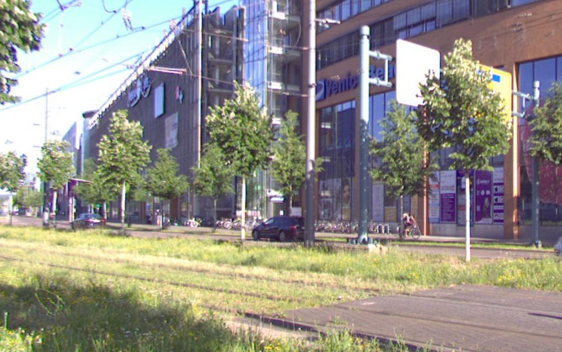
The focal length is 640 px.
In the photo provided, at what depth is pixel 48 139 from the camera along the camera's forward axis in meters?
47.5

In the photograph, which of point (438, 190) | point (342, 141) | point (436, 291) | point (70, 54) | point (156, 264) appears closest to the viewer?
point (436, 291)

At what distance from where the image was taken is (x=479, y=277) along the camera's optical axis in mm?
14600

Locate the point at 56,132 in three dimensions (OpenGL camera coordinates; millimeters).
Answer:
(-13945, 2603, -44319)

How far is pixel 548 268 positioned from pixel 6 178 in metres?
46.6

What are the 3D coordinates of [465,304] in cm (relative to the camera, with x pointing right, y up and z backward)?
(333, -225, -1114)

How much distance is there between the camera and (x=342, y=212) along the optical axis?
52.7 meters

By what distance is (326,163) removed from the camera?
55.2 m

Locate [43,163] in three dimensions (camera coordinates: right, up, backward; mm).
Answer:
(-14576, 746, -43811)

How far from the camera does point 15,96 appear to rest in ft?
34.6

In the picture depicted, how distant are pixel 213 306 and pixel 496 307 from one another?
16.8 feet

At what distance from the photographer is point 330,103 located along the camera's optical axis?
5438 cm

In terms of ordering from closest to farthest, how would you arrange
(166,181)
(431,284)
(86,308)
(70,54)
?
(86,308) < (431,284) < (70,54) < (166,181)

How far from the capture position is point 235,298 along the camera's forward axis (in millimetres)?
12624

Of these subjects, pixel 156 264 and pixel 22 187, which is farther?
pixel 22 187

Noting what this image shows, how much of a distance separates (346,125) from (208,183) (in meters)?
14.8

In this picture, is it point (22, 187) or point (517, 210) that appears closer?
point (517, 210)

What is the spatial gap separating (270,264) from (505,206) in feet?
72.7

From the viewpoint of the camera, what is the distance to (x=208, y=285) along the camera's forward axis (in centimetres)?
1543

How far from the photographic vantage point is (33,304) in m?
10.7

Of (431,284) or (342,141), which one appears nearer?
(431,284)

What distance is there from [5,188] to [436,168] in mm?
34117

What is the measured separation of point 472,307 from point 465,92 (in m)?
7.73
